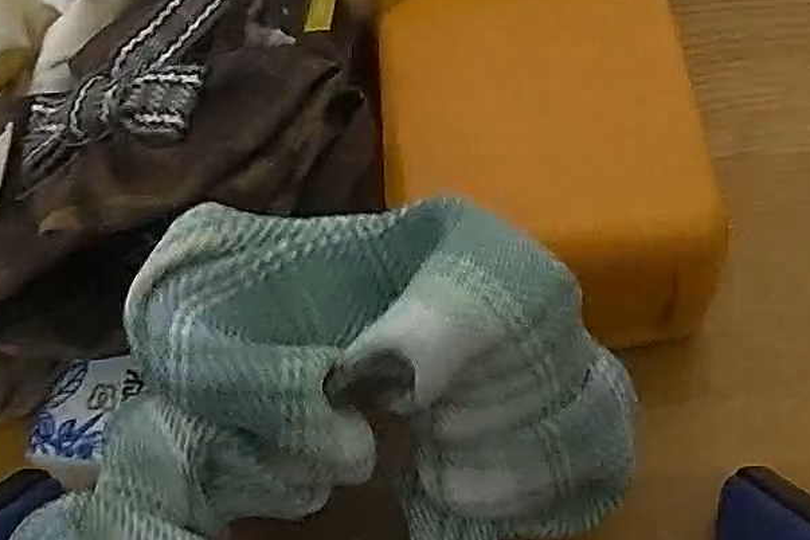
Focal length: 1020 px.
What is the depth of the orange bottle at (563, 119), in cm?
15.1
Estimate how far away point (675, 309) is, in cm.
15.0
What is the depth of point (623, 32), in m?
0.153
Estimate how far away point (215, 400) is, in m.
0.102
